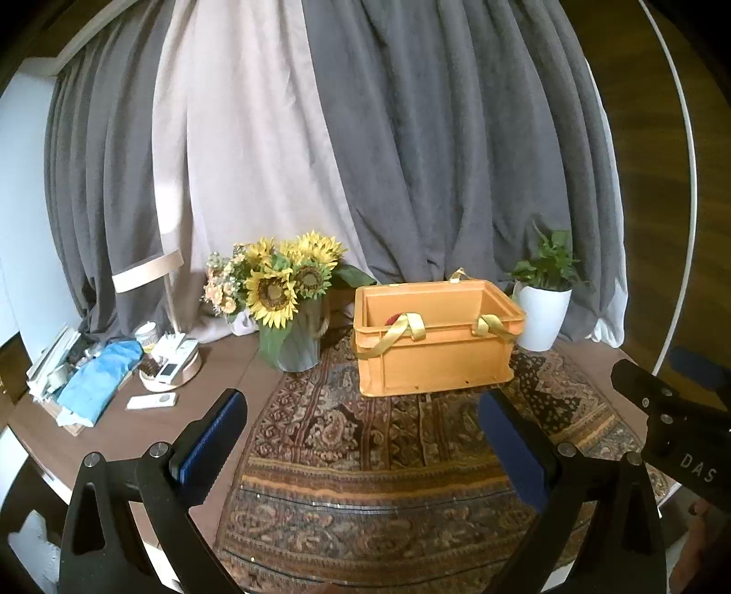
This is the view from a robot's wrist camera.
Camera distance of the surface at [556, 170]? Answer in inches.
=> 18.0 in
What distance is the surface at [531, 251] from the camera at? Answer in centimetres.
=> 61.6 cm
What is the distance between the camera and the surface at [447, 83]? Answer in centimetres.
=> 46.3 cm
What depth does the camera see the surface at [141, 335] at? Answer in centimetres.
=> 59.0 cm
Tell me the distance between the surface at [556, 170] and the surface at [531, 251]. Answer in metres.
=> 0.225 m
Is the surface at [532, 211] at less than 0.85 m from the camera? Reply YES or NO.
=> YES
